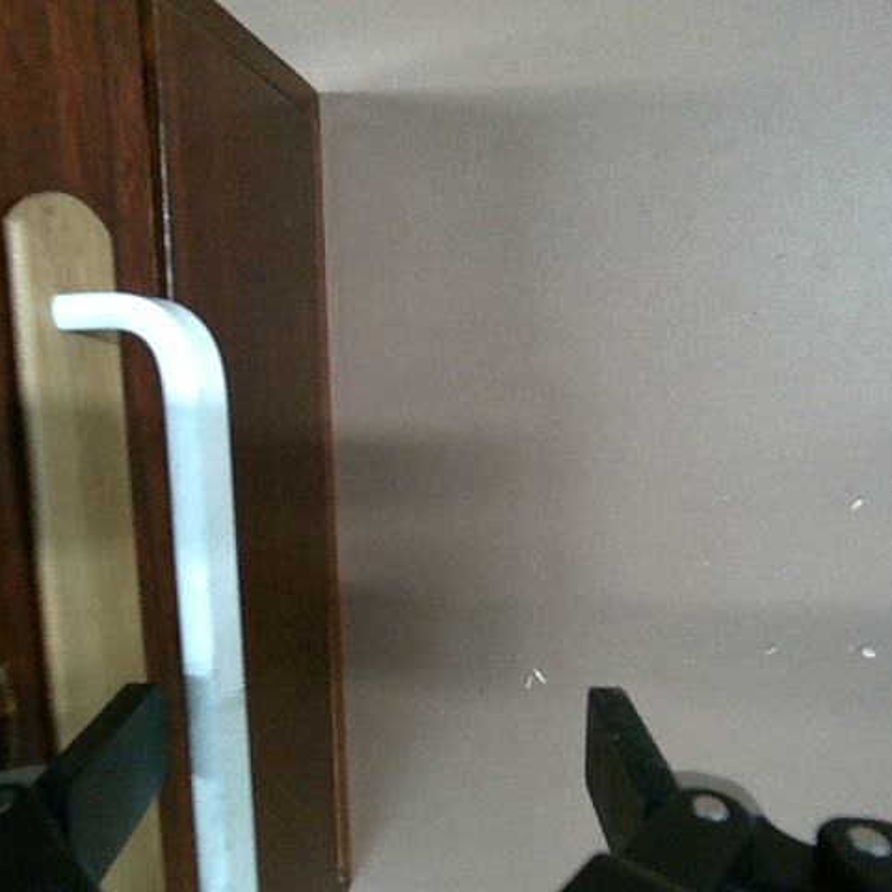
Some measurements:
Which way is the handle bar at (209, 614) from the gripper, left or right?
Left

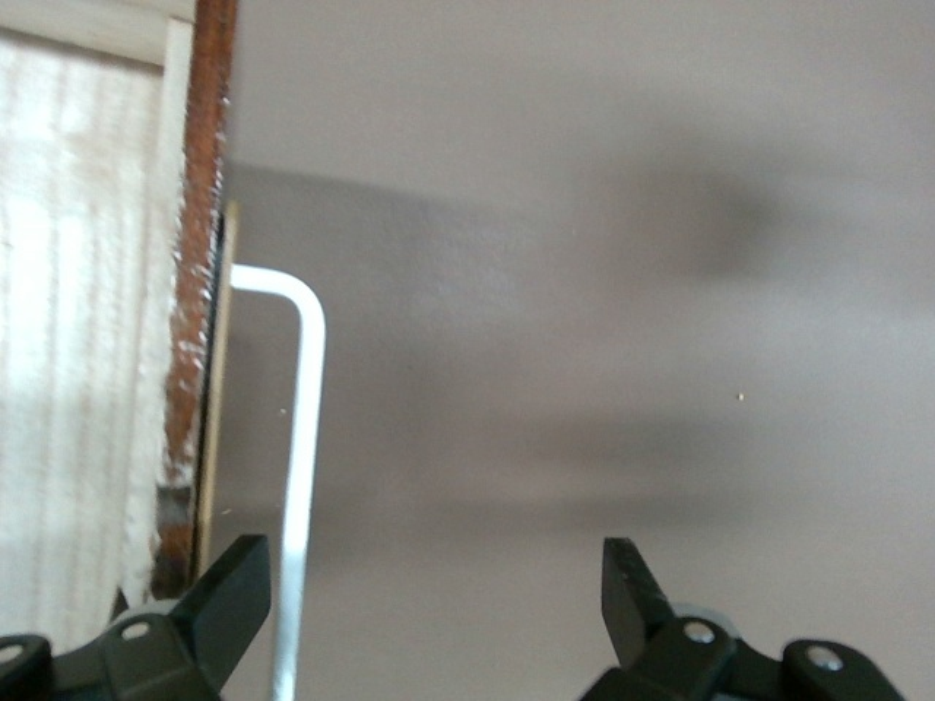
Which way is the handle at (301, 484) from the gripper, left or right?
Left

